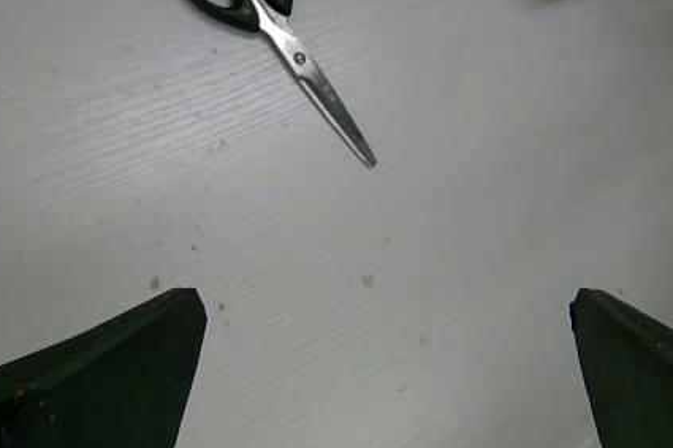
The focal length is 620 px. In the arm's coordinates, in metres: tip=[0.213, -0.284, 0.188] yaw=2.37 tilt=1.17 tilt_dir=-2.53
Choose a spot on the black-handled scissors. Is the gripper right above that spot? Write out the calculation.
Black-handled scissors: pixel (260, 2)
Spot straight below the gripper: (255, 345)
Gap right in the image ~ -0.009 m
Gap up in the image ~ 0.185 m
Image right, in the arm's axes = (cos(yaw), sin(yaw)) = (cos(2.37), sin(2.37)) = (-0.717, 0.697)
Image up, in the arm's axes = (-sin(yaw), cos(yaw)) = (-0.697, -0.717)
Move = gap right * image right + gap up * image up = -0.009 * (-0.717, 0.697) + 0.185 * (-0.697, -0.717) = (-0.122, -0.139) m
Goal = tip + move = (0.213, -0.284) + (-0.122, -0.139) = (0.091, -0.423) m
Length of the move = sqrt((-0.122)**2 + (-0.139)**2) = 0.185 m
Lined up (within 0.02 m)? 0.185 >= 0.02, so no
